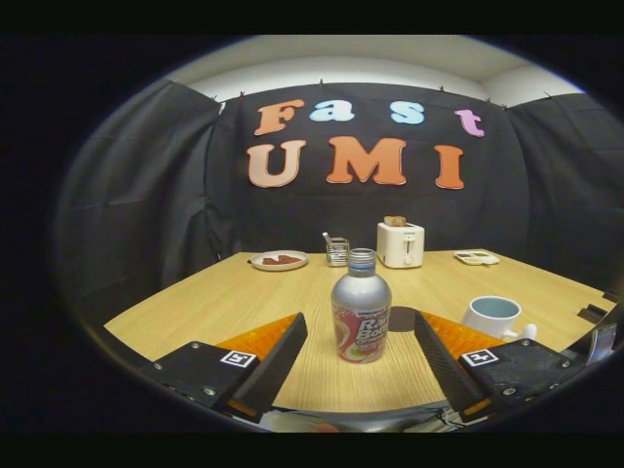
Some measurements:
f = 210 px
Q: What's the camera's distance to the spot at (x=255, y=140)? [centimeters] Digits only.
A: 86.4
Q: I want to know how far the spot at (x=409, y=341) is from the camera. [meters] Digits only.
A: 0.227
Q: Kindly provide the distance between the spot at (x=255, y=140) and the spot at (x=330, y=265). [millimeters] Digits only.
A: 714
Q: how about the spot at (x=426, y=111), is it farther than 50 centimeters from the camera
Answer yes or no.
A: Yes
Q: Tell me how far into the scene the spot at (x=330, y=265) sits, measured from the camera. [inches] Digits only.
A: 24.4
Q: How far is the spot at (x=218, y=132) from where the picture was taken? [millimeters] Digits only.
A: 898
